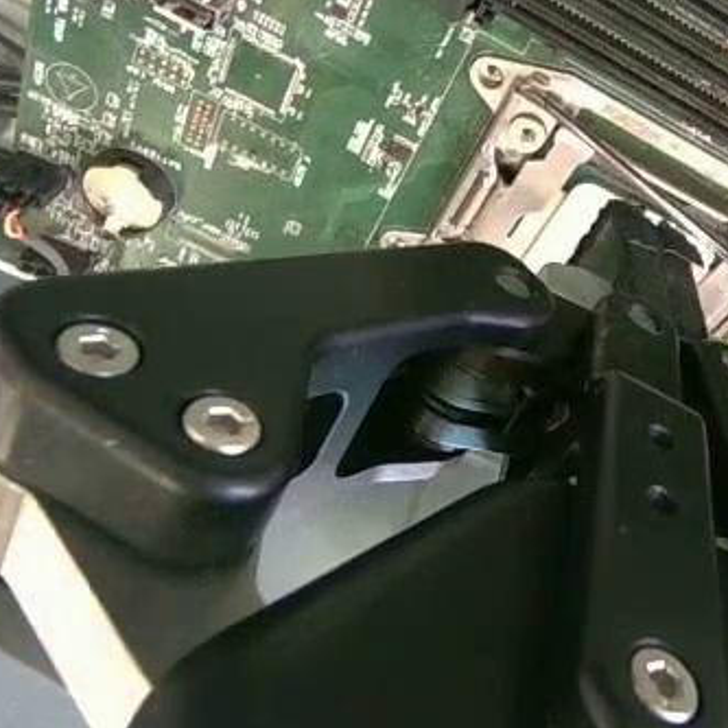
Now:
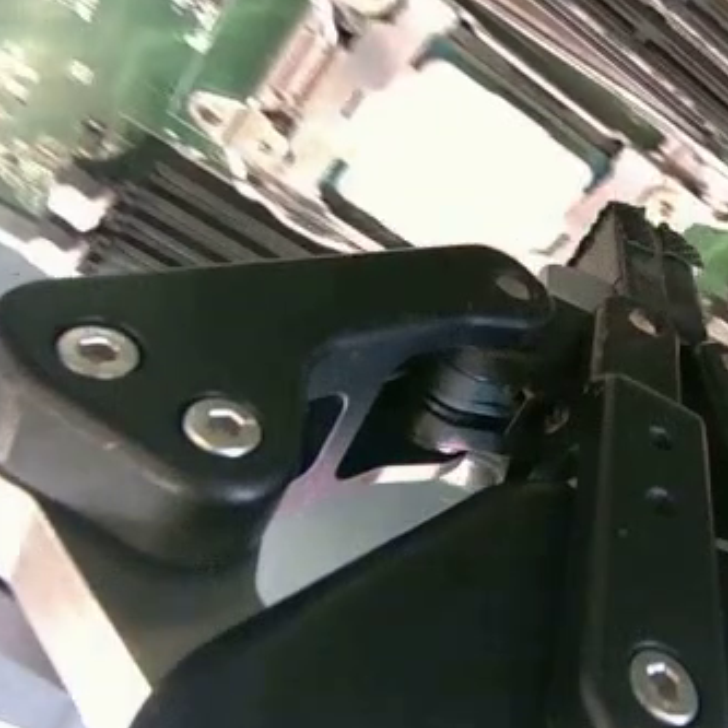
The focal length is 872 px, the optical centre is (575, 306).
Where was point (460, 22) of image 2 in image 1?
[597, 151]
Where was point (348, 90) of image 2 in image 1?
[511, 215]
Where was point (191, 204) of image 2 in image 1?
hidden
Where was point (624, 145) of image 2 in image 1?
out of view
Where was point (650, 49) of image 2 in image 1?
out of view
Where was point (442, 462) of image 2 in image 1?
on the gripper
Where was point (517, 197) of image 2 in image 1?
hidden
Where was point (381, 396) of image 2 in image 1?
on the gripper
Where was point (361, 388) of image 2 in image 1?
on the gripper
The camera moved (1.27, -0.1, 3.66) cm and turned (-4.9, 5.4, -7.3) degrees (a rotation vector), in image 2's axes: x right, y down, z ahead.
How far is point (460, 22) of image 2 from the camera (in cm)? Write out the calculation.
In image 1: (597, 151)
Lens distortion: small
With the camera's turn undone = (597, 151) rotated by (4.9, -5.4, 7.3) degrees = (539, 72)
Shift in x = 539 - 460 = 79 px
Pixels from centre = 539 - 575 = -36 px
Depth = (focal length * move right - pixels from centre * move ahead) / shift = (872 * 1.27 - (-36) * 3.66) / 79 = (1107.44 - (-131.76)) / 79 = 1239.2 / 79 = 15.7 cm
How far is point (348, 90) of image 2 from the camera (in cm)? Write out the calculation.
In image 1: (511, 215)
Lens distortion: small
With the camera's turn undone = (511, 215) rotated by (4.9, -5.4, 7.3) degrees = (444, 125)
Shift in x = 444 - 348 = 96 px
Pixels from centre = 444 - 575 = -131 px
Depth = (focal length * move right - pixels from centre * move ahead) / shift = (872 * 1.27 - (-131) * 3.66) / 96 = (1107.44 - (-479.46)) / 96 = 1586.9 / 96 = 16.5 cm
